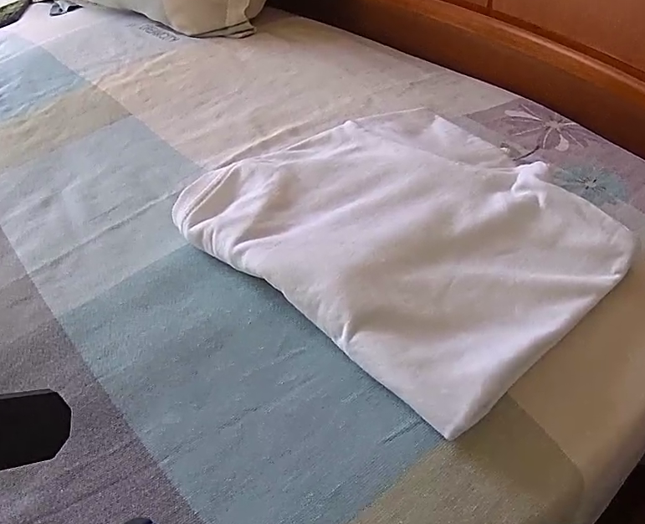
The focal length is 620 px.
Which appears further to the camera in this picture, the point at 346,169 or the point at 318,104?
the point at 318,104

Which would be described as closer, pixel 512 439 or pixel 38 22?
pixel 512 439

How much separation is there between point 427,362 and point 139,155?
1.165 ft

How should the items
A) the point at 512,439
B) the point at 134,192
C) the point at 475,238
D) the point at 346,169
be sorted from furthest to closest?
the point at 134,192 > the point at 346,169 > the point at 475,238 > the point at 512,439

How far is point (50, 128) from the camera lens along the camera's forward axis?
24.22 inches

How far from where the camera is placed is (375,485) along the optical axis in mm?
297

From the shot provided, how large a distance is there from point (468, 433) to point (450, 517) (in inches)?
1.99

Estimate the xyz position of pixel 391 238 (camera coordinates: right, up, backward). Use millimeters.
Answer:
(43, 15, -390)

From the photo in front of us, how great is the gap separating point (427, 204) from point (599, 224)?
11.7 cm

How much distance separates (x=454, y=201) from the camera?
422mm

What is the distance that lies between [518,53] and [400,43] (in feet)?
0.564

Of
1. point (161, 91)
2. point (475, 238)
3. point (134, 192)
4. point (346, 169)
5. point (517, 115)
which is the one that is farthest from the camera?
point (161, 91)

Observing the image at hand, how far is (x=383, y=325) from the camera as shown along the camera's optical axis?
344 millimetres

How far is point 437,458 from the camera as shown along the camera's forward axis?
30.7cm

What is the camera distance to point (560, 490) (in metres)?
0.295

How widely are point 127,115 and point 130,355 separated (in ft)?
1.112

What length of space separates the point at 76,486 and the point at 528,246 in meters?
0.315

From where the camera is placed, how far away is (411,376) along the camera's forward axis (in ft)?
1.059

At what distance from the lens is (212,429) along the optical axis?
326mm

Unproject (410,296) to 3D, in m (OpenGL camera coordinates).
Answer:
(0.051, -0.020, -0.360)

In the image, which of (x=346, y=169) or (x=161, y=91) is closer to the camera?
(x=346, y=169)

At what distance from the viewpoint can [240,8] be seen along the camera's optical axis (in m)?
0.767

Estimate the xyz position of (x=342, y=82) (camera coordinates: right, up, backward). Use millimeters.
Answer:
(19, 192, -646)
